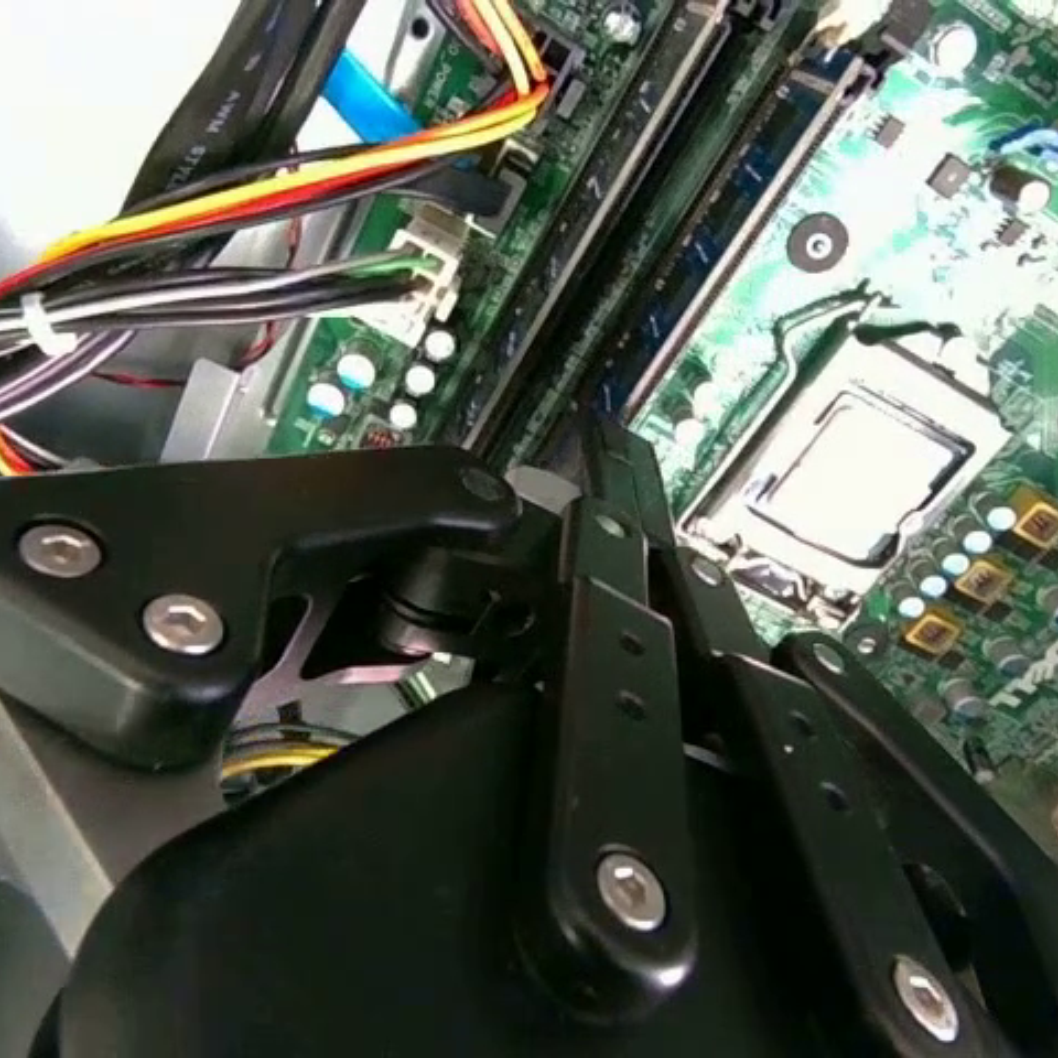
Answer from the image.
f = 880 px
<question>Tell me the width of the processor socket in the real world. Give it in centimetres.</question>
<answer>6.5 cm</answer>
